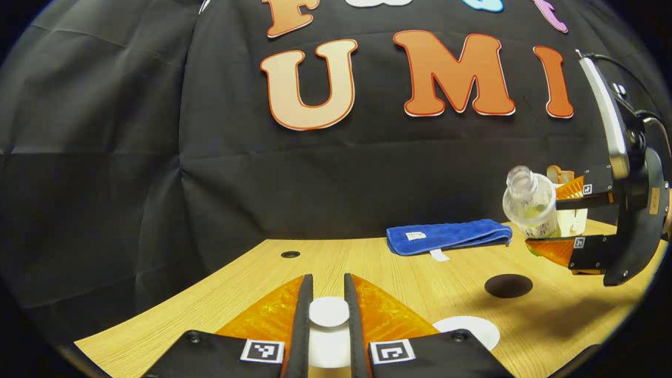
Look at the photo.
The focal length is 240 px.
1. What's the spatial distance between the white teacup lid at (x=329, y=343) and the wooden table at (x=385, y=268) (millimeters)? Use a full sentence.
The 3D distance between the white teacup lid at (x=329, y=343) and the wooden table at (x=385, y=268) comes to 464 mm.
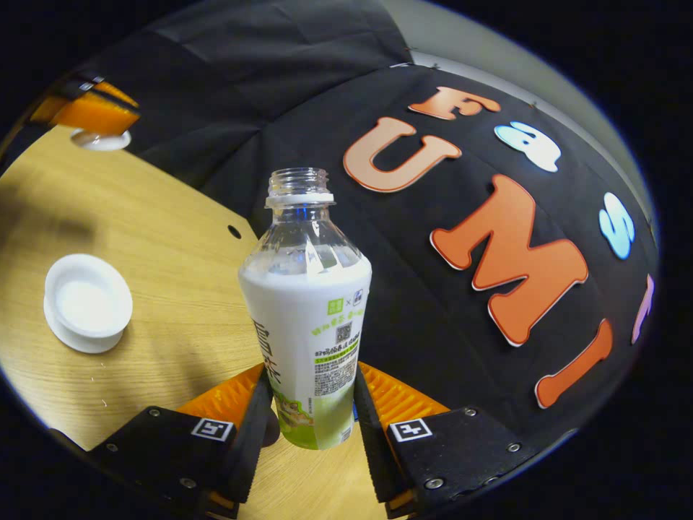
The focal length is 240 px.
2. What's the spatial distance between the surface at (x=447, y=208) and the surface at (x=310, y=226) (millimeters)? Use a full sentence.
The 3D distance between the surface at (x=447, y=208) and the surface at (x=310, y=226) comes to 501 mm.
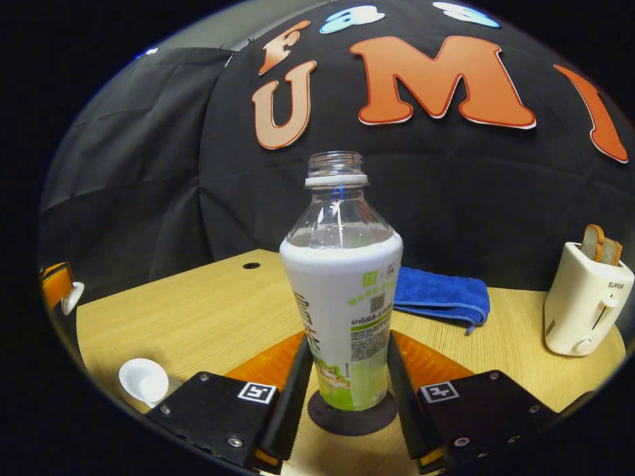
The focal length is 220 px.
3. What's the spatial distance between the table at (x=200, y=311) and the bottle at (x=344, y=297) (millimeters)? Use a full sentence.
The 3D distance between the table at (x=200, y=311) and the bottle at (x=344, y=297) comes to 414 mm.
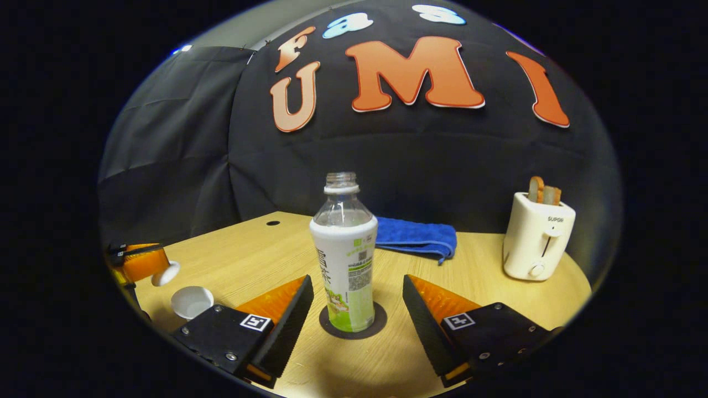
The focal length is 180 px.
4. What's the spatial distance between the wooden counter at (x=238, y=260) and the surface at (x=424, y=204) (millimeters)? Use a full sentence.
The 3D distance between the wooden counter at (x=238, y=260) and the surface at (x=424, y=204) comes to 508 mm.
